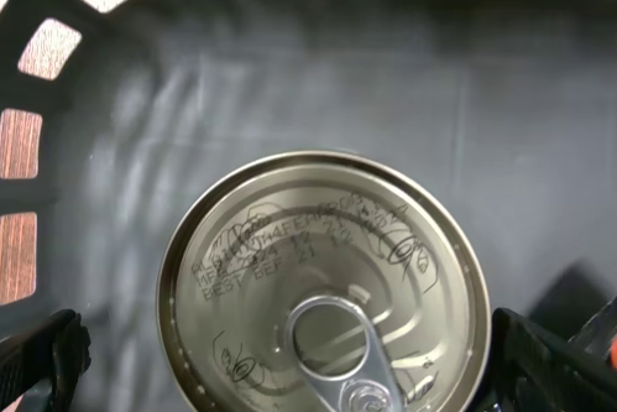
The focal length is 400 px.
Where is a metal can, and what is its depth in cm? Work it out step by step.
Location: (314, 225)
Opposite edges: (158, 282), (483, 280)
Apparent span = sqrt((483 - 158)**2 + (282 - 280)**2) = 325 px
Real span ~ 7.4 cm
Depth = focal length * real span / apparent span = 400 * 7.4 / 325 = 9.1 cm
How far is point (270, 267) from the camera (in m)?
0.10
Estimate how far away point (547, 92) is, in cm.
11.0
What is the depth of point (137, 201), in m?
0.13
